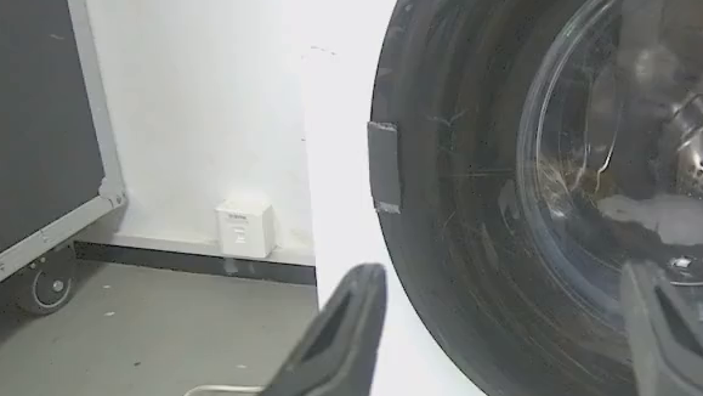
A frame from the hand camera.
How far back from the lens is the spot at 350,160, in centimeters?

45.0 centimeters

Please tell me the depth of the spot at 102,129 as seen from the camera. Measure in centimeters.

122.8 centimeters

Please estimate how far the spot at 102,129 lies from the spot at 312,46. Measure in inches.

35.3 inches

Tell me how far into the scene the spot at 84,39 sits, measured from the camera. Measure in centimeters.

116.8 centimeters

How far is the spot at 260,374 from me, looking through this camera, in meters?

0.989 meters

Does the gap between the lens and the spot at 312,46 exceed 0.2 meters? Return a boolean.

True

